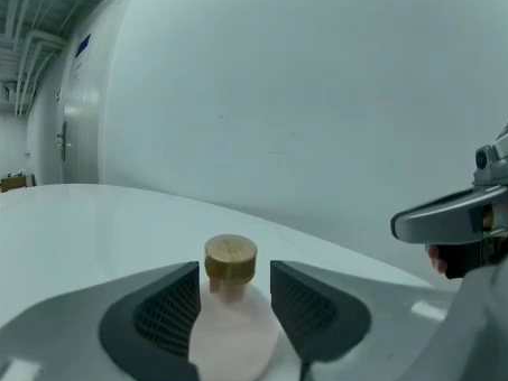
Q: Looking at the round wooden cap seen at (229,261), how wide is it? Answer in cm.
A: 2.8
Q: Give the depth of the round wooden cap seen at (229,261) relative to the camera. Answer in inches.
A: 3.2
